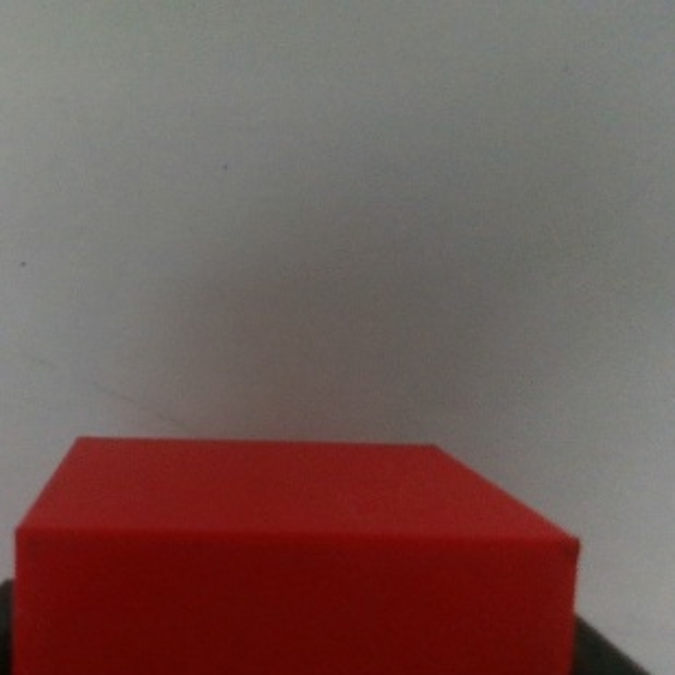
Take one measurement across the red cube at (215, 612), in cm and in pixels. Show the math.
Actual span ≈ 5.3 cm
Endpoints: (16, 612), (573, 612)
Apparent span = 573 - 16 = 557 px
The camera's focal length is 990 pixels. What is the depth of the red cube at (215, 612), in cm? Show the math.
Distance from the camera = focal length × actual span / apparent span = 990 × 5.3 / 557 = 9.4 cm
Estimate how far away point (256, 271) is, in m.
0.16
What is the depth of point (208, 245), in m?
0.16
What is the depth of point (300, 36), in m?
0.15
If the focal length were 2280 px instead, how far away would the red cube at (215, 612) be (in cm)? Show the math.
Distance from the camera = focal length × actual span / apparent span = 2280 × 5.3 / 557 = 21.7 cm
